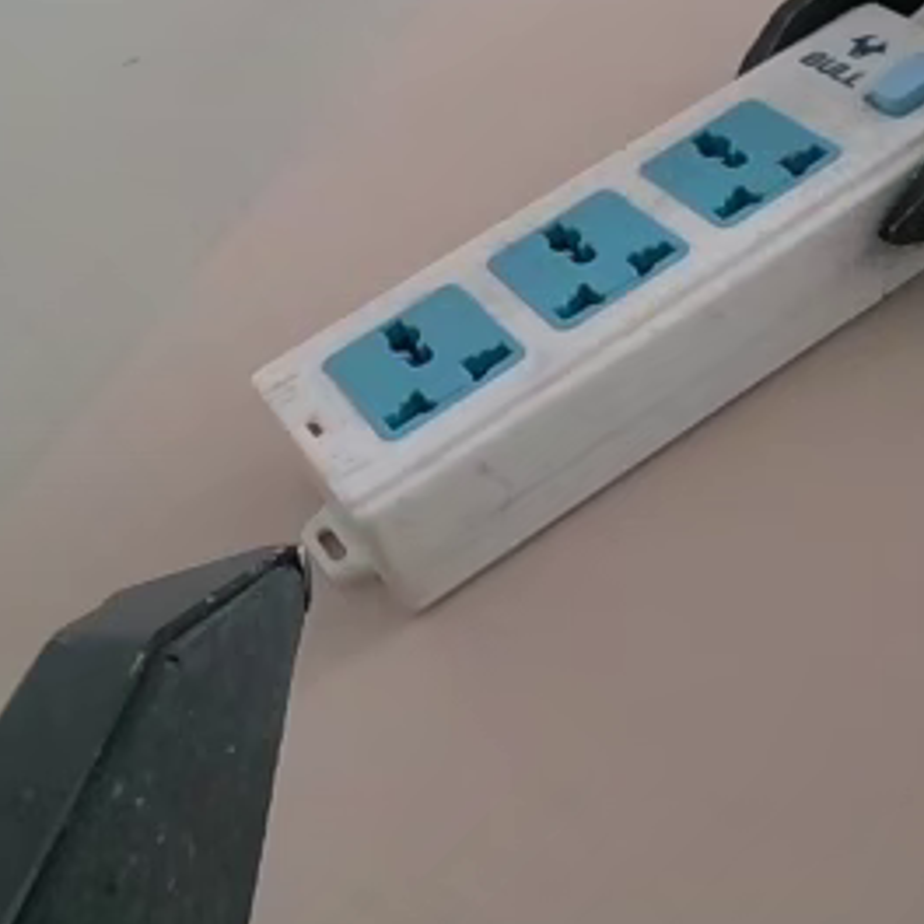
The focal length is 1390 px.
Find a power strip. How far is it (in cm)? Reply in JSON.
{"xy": [575, 337], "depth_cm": 28.3}
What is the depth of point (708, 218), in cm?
29.8
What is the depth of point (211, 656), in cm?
8.3
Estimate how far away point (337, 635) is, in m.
0.301
